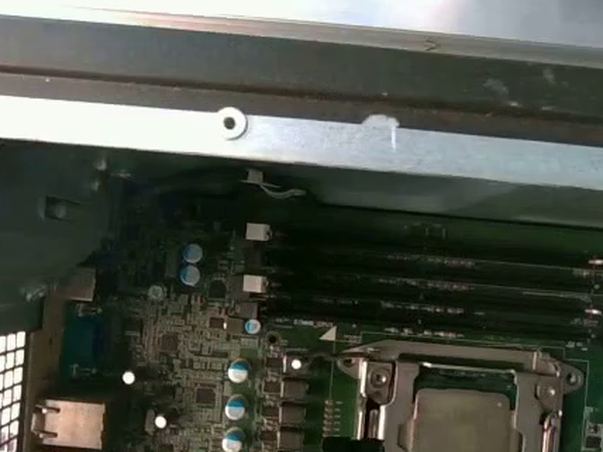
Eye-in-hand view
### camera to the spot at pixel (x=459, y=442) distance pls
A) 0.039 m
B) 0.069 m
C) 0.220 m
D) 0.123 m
C)

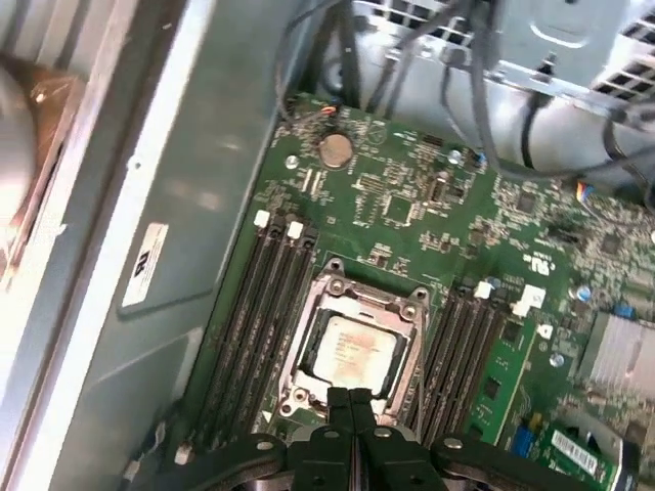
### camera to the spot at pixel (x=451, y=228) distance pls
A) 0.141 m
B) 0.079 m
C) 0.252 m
C)

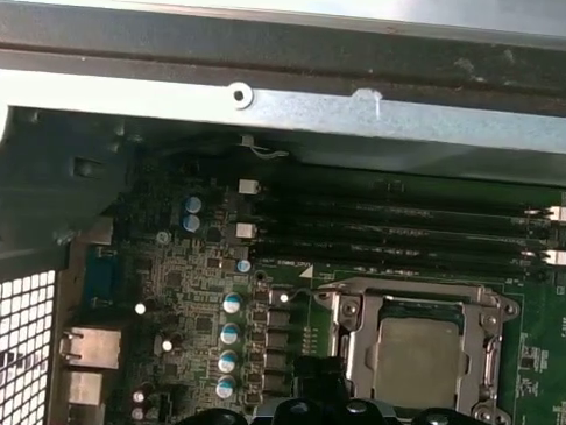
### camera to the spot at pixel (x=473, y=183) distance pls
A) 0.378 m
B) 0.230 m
B)

